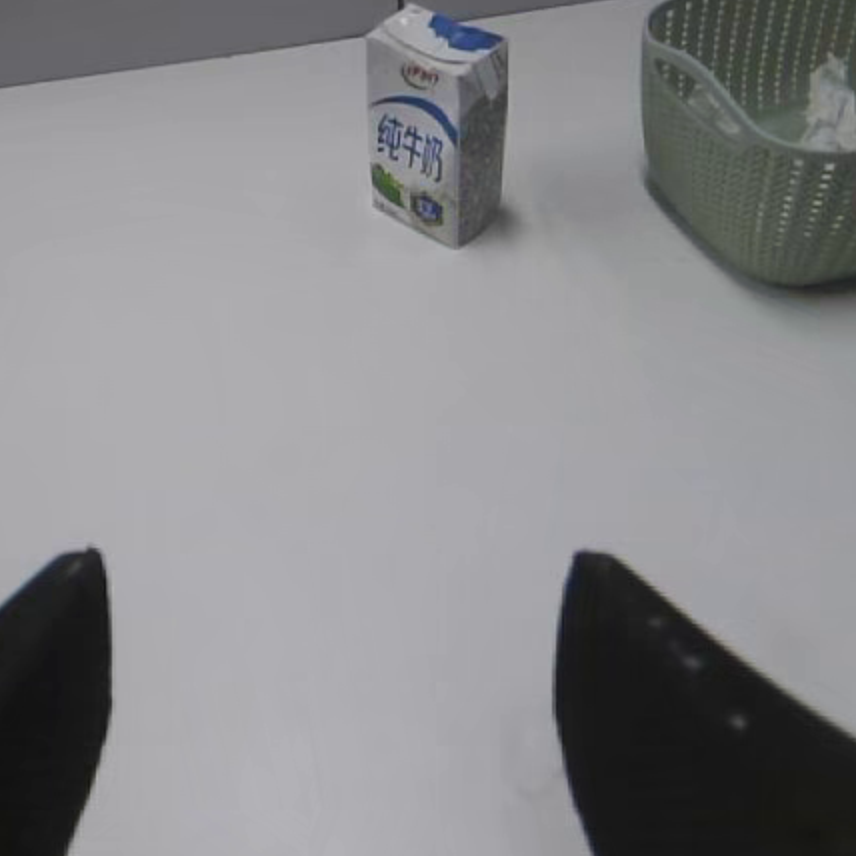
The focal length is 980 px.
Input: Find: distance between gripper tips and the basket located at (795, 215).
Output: 0.368 metres
